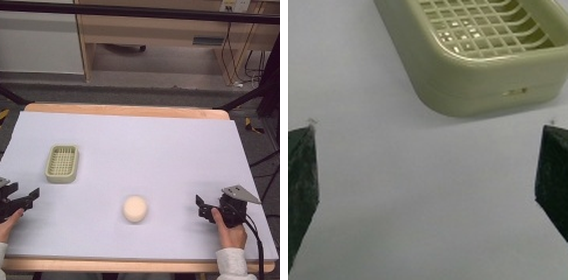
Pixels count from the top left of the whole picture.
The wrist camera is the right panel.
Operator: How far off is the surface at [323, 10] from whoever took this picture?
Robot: 8 inches
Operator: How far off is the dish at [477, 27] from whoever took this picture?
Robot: 8 inches
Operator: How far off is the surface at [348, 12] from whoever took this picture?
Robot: 8 inches
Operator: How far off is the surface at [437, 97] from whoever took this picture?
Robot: 7 inches
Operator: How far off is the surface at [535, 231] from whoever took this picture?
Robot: 6 inches
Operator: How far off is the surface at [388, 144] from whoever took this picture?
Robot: 6 inches
